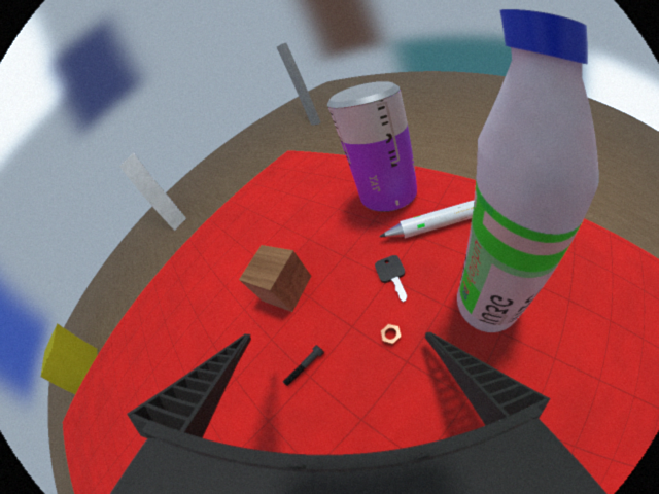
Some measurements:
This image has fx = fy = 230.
[request] The marker at pixel <430, 221> is how far from the camera in cm? Roughly is fine. Write numbers in words.
[reply] nineteen centimetres
[request] Is the can at pixel <376, 143> nearer the camera than the bottle at pixel <529, 170> is?
[reply] no
[request] How much extra depth does the key at pixel <391, 273> have over the nut at pixel <386, 330> in cm? Roughly is fine. Write numbers in words.
[reply] three centimetres
[request] Measure how far the point at <185, 273> and the can at pixel <376, 143> are from each other. (Unit: cm) Roughly is fine. Write numbers in words.
[reply] thirty-one centimetres
[request] Can you tell how far the bolt at pixel <304, 364> is from the camera in cm? Roughly is fine. Write numbers in words.
[reply] sixteen centimetres
[request] Order the block at pixel <276, 277> and the point at <513, 278> by distance to the camera: which is closest?
[reply] the point at <513, 278>
[request] How far does the point at <291, 268> lie from the point of view of this shot in cm? Roughly is fine. Write numbers in words.
[reply] nineteen centimetres
